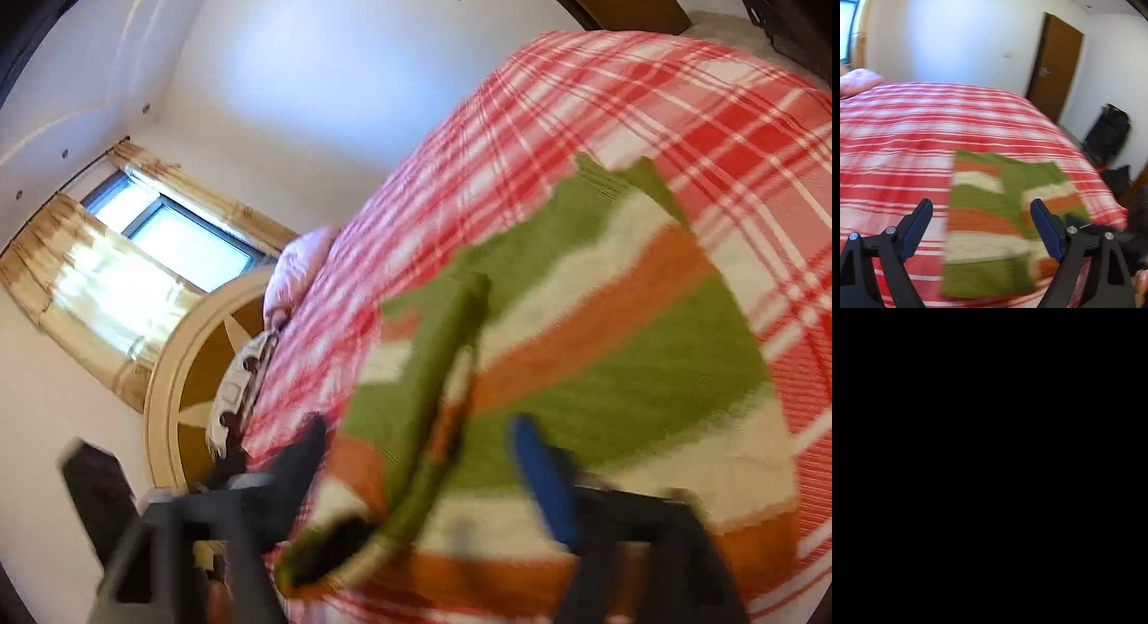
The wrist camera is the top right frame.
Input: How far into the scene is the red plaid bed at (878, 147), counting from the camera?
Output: Estimated at 29.7 centimetres.
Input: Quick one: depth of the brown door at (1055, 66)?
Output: Approximately 182.8 centimetres.
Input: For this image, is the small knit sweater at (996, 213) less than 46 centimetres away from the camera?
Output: Yes.
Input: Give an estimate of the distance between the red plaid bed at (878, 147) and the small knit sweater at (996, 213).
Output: Roughly 33.9 centimetres in a straight line.
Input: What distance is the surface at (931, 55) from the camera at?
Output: It's 151.4 centimetres away.
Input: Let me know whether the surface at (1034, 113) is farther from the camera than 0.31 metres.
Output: Yes.
